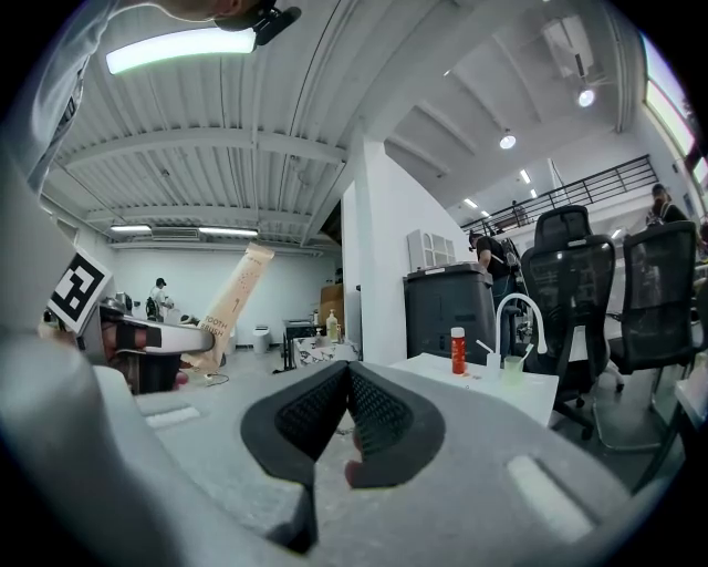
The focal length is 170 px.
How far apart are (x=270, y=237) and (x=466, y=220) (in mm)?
6660

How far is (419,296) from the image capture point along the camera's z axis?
3.656 ft

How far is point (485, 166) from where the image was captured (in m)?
4.014

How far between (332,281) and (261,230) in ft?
7.385

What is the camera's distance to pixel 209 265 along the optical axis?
349.5cm

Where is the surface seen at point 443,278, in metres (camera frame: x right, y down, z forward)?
(0.584, -0.012, 0.996)

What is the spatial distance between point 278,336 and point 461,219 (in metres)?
7.311

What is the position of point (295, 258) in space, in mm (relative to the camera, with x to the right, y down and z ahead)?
(-1497, -587, 4356)

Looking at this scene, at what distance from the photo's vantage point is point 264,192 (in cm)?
232.7

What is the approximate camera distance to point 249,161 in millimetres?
1687

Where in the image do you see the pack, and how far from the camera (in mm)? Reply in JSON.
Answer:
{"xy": [232, 294], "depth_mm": 208}

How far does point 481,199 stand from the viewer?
4745 mm

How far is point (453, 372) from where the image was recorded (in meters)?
0.668

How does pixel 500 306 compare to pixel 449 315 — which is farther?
pixel 449 315

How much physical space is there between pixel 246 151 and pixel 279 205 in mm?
1229

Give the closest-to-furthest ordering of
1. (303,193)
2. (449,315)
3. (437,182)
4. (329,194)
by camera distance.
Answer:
1. (449,315)
2. (329,194)
3. (303,193)
4. (437,182)

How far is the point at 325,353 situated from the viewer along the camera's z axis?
3.757 ft

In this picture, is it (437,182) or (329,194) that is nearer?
(329,194)
